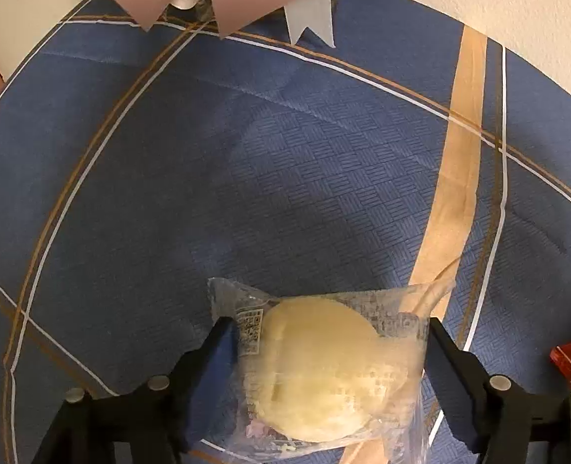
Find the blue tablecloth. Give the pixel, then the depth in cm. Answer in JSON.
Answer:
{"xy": [327, 178], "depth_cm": 14.8}

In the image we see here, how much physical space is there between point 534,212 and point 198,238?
198 mm

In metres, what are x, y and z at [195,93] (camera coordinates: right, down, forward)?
(-0.055, -0.082, 0.164)

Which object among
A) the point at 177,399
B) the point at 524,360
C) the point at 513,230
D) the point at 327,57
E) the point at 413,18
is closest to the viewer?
the point at 177,399

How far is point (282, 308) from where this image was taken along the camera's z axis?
10.3 cm

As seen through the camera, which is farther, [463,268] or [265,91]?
[265,91]

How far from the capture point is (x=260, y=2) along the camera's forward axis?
0.084 meters

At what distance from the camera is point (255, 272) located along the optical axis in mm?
135

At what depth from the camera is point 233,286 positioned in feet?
0.401

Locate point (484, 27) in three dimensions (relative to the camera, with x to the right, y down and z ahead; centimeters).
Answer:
(17.9, -20.1, 19.6)

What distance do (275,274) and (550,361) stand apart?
0.173 m

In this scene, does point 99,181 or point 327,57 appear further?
point 327,57

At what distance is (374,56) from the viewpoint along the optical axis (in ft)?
0.581

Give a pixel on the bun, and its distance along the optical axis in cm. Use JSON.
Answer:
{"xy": [327, 379], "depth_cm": 8.9}

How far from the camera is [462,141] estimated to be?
0.158m

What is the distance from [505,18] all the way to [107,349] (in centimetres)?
38.5

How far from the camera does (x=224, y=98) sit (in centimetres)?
16.3

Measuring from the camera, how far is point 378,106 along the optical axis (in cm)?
16.3

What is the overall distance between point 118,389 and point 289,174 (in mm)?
135
